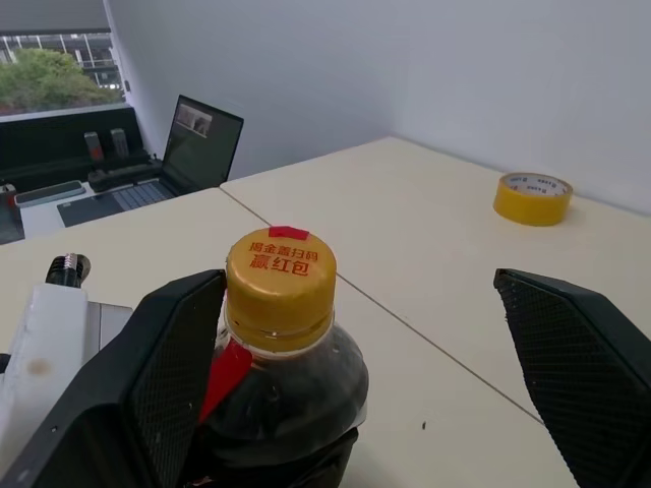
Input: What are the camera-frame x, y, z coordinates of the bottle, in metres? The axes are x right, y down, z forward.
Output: (-0.009, 0.043, 0.101)
